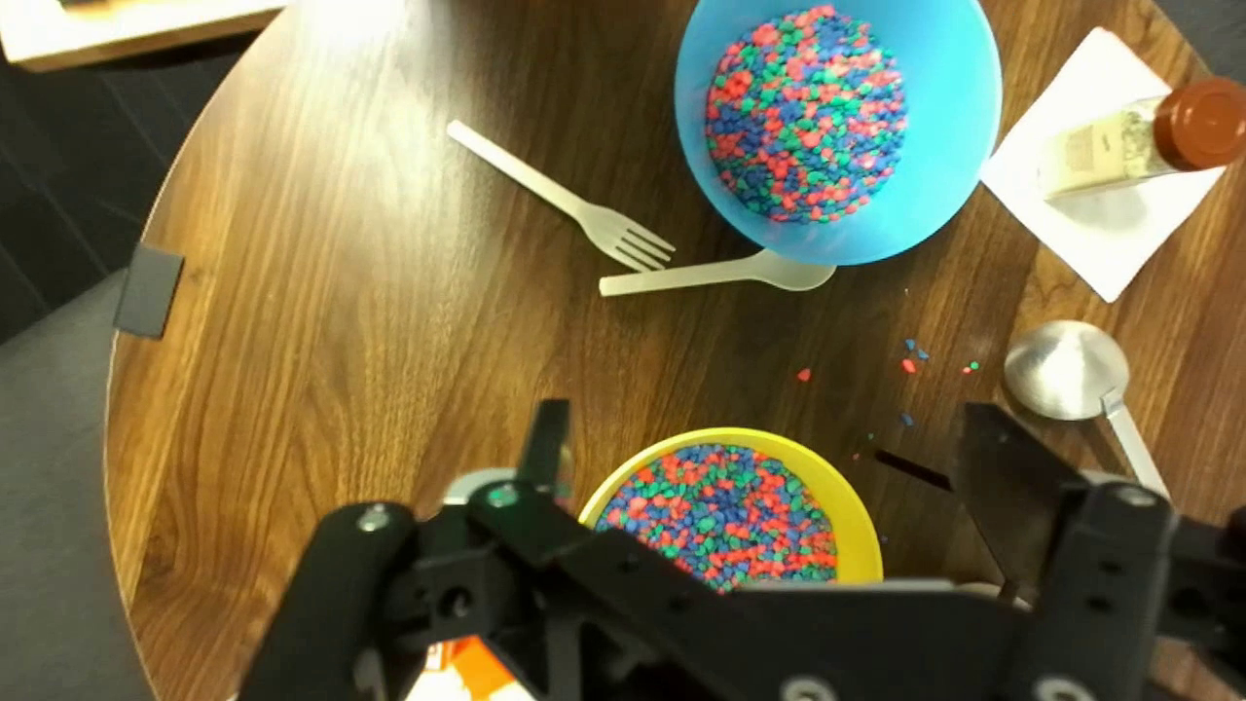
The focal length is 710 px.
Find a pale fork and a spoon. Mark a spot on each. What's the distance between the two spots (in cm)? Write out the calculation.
Pale fork: pixel (616, 235), depth ≈ 43.1 cm
Spoon: pixel (793, 276), depth ≈ 43.9 cm
Gap across the image ≈ 11.1 cm
Depth gap = 43.9 − 43.1 = 0.8 cm
Distance = √(gap across the image² + depth gap²) = √(11.1² + 0.8²) = 11.1 cm
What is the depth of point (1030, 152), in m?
0.449
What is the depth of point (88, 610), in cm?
104.0
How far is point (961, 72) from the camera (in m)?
0.395
